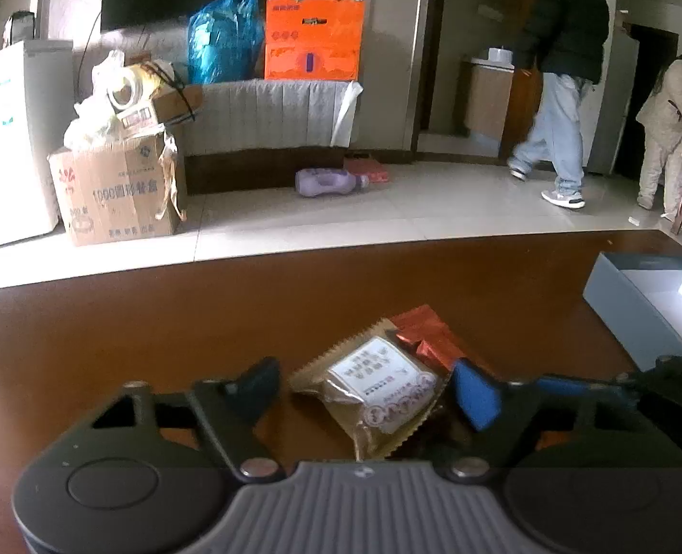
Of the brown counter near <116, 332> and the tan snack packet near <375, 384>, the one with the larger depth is the brown counter.
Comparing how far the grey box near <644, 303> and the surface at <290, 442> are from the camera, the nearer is the surface at <290, 442>.
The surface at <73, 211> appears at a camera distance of 109 cm.
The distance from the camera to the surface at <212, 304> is 22 cm.
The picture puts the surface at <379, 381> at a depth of 16 cm.
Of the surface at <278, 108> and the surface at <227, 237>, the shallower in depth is the surface at <227, 237>.
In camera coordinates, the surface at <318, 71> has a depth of 142 cm.
